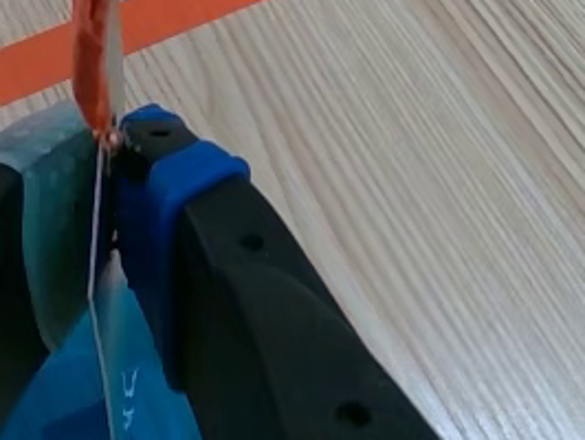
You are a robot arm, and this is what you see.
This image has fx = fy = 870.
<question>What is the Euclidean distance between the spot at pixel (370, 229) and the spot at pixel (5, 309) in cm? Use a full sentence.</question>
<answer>The distance of the spot at pixel (370, 229) from the spot at pixel (5, 309) is about 16.5 centimetres.</answer>
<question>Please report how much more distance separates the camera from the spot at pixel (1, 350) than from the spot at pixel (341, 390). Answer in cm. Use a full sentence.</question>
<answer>How much farther the spot at pixel (1, 350) is than the spot at pixel (341, 390) from the camera: 2.7 centimetres.</answer>
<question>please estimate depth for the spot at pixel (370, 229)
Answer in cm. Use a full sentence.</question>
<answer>The estimated depth of the spot at pixel (370, 229) from the camera is 25.4 centimetres.</answer>
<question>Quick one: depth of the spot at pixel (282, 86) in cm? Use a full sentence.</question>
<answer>The distance between the lens and the spot at pixel (282, 86) is 26.8 centimetres.</answer>
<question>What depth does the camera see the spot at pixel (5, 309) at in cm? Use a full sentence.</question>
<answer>The scene depth at the spot at pixel (5, 309) is 9.8 centimetres.</answer>
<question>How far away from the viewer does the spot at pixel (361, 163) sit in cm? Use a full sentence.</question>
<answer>The estimated depth of the spot at pixel (361, 163) from the camera is 26.1 centimetres.</answer>
